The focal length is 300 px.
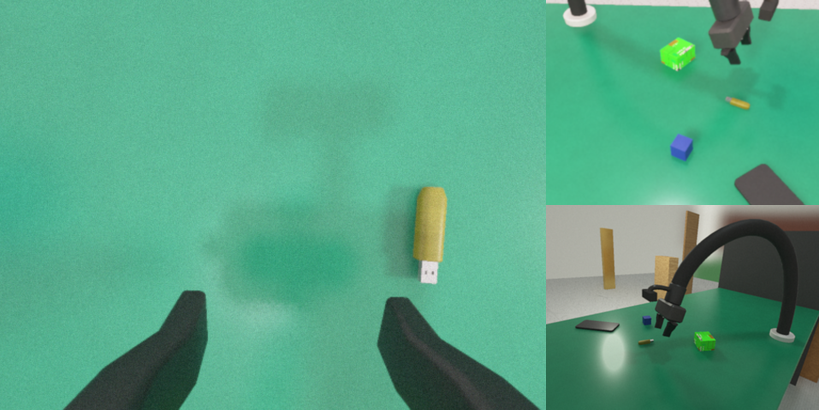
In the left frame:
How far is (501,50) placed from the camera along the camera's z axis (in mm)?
167

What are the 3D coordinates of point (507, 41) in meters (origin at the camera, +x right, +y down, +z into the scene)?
(0.129, -0.089, 0.167)

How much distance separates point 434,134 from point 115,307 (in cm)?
21.2

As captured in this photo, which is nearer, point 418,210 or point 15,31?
point 418,210

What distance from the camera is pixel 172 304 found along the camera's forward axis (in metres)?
0.181

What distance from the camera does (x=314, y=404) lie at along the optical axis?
177 mm

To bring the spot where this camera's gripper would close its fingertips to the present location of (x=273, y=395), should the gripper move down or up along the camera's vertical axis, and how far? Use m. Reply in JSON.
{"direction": "down", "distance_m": 0.073}

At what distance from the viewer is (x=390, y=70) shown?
0.171 m

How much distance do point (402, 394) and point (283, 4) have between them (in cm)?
19.3

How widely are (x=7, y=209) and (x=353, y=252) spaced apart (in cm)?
21.1

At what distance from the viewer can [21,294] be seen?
0.187 meters

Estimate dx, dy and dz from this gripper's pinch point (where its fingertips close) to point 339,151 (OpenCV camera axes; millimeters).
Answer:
(31, -69, 72)

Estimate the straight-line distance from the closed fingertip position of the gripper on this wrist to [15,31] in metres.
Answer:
0.234

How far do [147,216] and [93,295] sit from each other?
59mm

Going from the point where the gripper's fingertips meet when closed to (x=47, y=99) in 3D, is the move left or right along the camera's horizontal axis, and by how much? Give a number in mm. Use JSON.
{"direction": "left", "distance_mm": 144}

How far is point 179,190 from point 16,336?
13.7 centimetres

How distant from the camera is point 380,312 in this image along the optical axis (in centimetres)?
17.3

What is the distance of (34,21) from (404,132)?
9.09 inches

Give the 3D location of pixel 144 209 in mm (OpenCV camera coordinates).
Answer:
(-77, 2, 182)

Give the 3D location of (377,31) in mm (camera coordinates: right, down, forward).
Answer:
(59, -98, 172)

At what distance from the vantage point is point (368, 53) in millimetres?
172

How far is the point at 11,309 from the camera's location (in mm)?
188

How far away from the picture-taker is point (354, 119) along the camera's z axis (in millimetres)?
173
